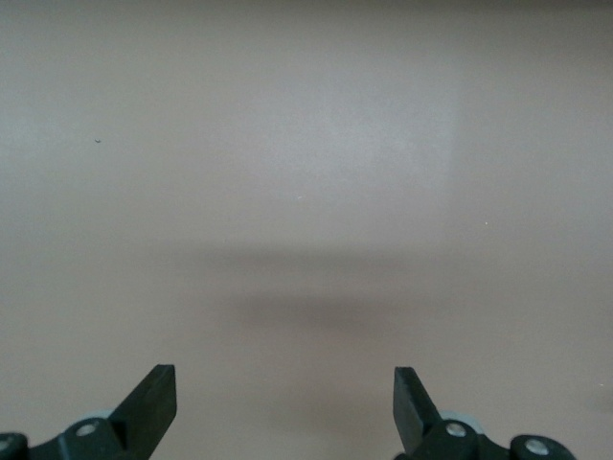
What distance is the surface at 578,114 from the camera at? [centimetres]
roughly 50.9 cm

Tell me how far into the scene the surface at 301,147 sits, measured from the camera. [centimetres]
roughly 53.2 cm

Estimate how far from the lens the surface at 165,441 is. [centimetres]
roughly 60.4 cm

